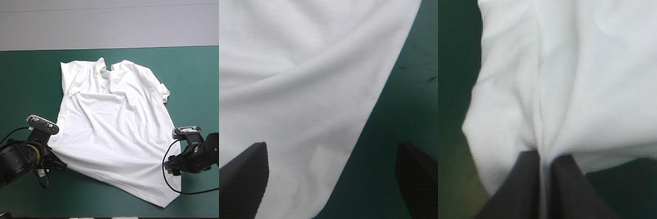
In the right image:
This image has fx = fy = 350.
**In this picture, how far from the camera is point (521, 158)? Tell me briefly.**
Estimated at 4 inches.

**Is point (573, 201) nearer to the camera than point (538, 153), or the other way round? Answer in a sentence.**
Point (573, 201) is closer to the camera.

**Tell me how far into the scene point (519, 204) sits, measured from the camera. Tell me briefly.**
3 inches from the camera.

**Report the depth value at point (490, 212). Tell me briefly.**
Roughly 3 inches from the viewpoint.

